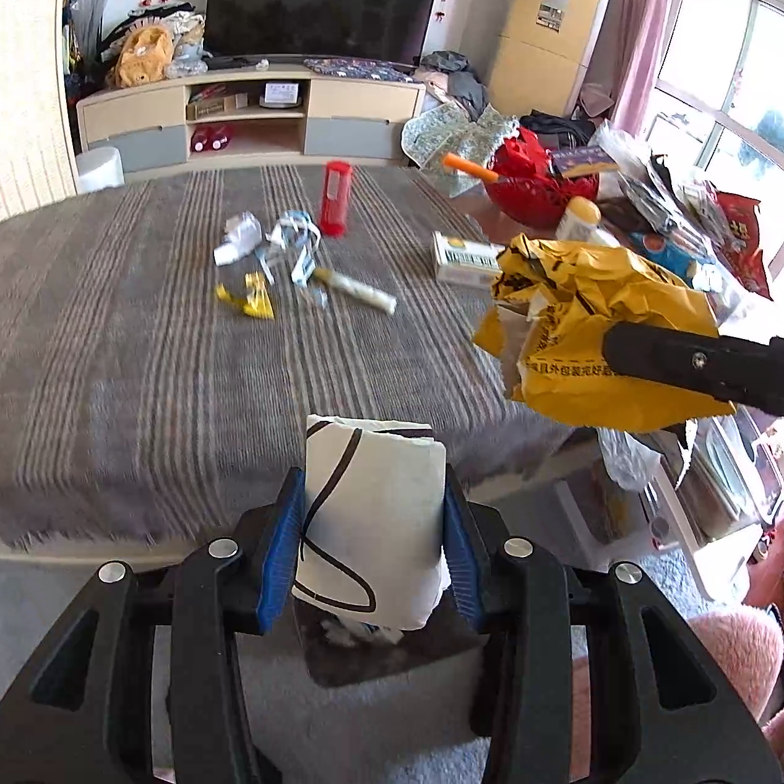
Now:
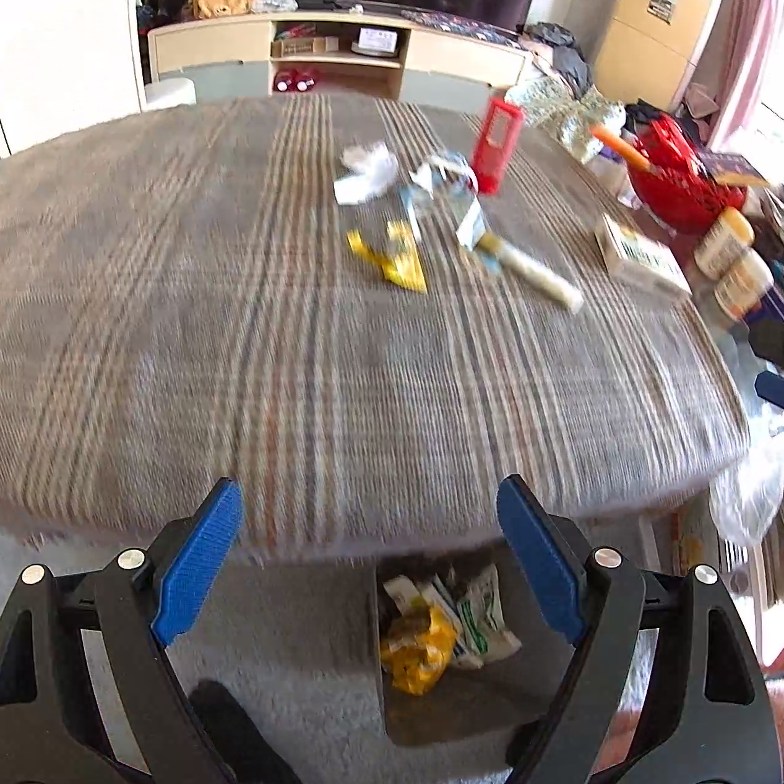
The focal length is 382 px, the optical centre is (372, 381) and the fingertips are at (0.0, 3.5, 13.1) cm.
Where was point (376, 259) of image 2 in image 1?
[237, 301]
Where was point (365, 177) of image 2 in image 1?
[232, 244]
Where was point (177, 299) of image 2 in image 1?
[115, 343]
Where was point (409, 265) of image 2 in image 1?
[260, 302]
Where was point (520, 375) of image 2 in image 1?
[337, 363]
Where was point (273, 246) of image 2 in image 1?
[174, 302]
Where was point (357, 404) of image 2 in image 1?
[223, 392]
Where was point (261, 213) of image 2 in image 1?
[167, 279]
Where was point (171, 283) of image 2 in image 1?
[110, 333]
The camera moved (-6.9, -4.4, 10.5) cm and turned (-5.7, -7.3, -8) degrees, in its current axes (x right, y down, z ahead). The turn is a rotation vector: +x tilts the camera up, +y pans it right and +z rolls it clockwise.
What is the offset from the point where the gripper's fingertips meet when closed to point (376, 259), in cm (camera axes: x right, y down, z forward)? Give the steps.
Match in image 1: (237, 301)
Lens distortion: too large to triangulate
Estimated depth ≈ 23.6 cm
Right of the camera ≈ 0.3 cm
Down from the camera ≈ -7.8 cm
From the fingertips = (right, down, depth) - fingertips = (0.3, -7.8, 23.6) - (0.0, 3.5, 13.1) = (0.3, -11.3, 10.5) cm
Between the fingers? no
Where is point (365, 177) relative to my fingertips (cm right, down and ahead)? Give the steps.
Match in image 1: (232, 244)
Lens distortion: too large to triangulate
Estimated depth ≈ 26.0 cm
Right of the camera ≈ -0.5 cm
Down from the camera ≈ -15.4 cm
From the fingertips = (right, down, depth) - fingertips = (-0.5, -15.4, 26.0) - (0.0, 3.5, 13.1) = (-0.5, -18.9, 12.9) cm
Between the fingers? no
